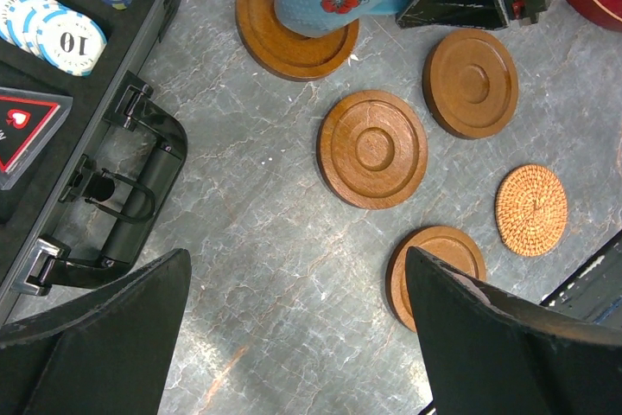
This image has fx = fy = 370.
Prompt: What's the spacing between the jaw tips and the black case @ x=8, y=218 (centimeters)? Round it. Digits only.
Response: 20

Prompt: Give me the side offset to the woven coaster @ x=532, y=198, measured from the fingertips. Measure in centimeters. Round it.
Response: right by 25

Prompt: Compute the distance along the gripper's forward axis from the finger tips to the woven coaster @ x=532, y=198. Measure in centimeters. Round it. Digits only.
Response: 18

